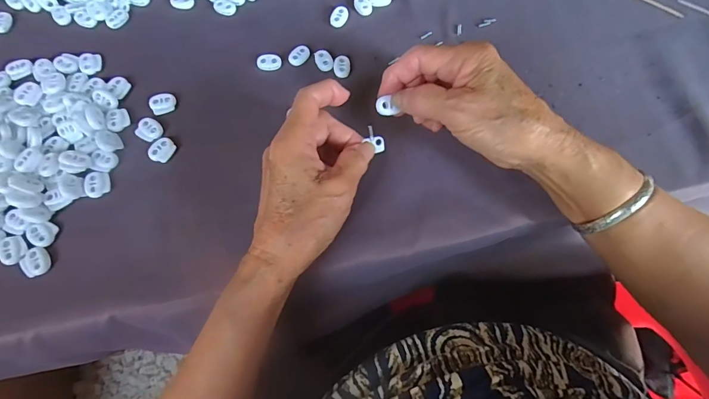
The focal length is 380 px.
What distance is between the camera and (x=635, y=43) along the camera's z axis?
37.3cm

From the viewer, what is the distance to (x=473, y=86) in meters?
0.258

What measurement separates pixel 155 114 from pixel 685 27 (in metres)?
0.514

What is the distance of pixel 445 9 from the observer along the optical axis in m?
0.386

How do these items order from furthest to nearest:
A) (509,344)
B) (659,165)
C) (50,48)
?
(50,48), (659,165), (509,344)

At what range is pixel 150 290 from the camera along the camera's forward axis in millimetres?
296

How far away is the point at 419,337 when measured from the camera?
295 mm

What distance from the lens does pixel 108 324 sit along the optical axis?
11.32 inches

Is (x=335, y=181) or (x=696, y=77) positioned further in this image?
(x=696, y=77)

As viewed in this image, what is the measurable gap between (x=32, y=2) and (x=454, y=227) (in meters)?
0.458

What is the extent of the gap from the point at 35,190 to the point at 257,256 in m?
0.211

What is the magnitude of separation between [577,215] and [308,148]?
200mm

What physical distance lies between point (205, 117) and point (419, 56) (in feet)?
0.642

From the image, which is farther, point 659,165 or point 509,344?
point 659,165

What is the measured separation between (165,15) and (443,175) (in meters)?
0.314

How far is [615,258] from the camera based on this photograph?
27.5cm

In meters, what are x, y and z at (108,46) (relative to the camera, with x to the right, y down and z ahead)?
(-0.235, -0.146, 0.365)

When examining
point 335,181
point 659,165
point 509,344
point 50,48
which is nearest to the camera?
point 335,181

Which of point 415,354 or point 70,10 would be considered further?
point 70,10

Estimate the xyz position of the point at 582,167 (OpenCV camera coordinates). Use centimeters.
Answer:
(15.0, -2.1, 25.1)

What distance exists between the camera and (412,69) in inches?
11.09

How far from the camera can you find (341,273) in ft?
0.968

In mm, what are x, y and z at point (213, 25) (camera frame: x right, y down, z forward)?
(-138, -171, 375)
